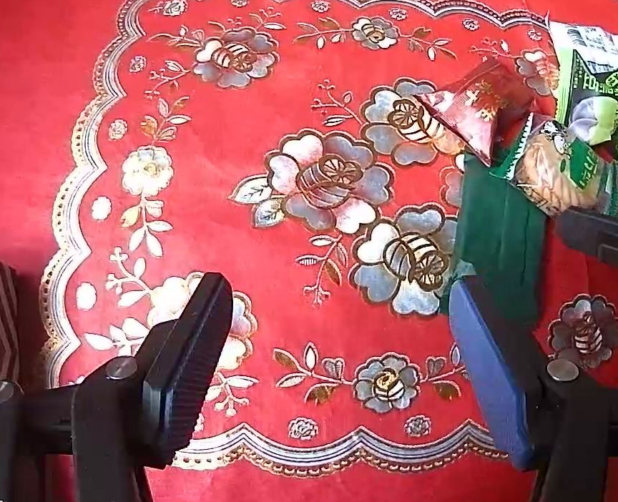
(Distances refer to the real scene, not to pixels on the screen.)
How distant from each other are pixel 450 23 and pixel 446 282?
0.169 meters

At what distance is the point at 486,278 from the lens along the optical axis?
0.195 metres

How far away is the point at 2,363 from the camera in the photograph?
166 mm

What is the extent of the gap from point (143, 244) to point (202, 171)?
0.047 m

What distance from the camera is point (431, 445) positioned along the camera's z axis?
0.610 feet

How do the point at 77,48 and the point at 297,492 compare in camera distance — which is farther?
the point at 77,48

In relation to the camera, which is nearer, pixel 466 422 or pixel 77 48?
pixel 466 422

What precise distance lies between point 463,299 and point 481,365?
1.9 cm

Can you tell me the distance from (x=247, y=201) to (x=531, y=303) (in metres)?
0.148

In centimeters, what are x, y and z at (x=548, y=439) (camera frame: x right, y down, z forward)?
(4.1, 3.5, 6.5)

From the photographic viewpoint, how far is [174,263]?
20.1 cm

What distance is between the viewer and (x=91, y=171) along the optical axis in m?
0.211

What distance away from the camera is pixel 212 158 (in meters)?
0.215

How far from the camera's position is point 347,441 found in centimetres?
18.6

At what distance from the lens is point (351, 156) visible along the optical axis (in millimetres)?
218

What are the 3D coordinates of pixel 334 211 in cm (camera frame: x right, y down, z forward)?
(1.2, -1.9, 21.2)

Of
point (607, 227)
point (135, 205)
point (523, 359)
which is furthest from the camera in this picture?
point (135, 205)

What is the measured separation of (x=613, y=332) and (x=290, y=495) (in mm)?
187

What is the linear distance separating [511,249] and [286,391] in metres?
0.125

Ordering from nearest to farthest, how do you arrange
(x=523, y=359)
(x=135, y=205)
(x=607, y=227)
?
(x=523, y=359), (x=607, y=227), (x=135, y=205)

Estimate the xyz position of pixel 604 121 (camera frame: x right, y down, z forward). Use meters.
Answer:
(0.166, -0.067, 0.199)

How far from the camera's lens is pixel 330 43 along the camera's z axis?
236 millimetres
